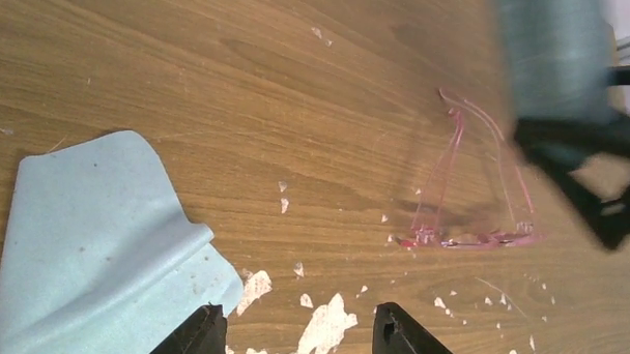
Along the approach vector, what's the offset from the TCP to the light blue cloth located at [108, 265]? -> around 7.1 cm
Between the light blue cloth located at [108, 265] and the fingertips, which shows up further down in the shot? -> the fingertips
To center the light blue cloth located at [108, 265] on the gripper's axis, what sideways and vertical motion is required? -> 8.2 cm left, 3.4 cm down
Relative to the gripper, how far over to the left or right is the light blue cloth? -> 8.2 cm left
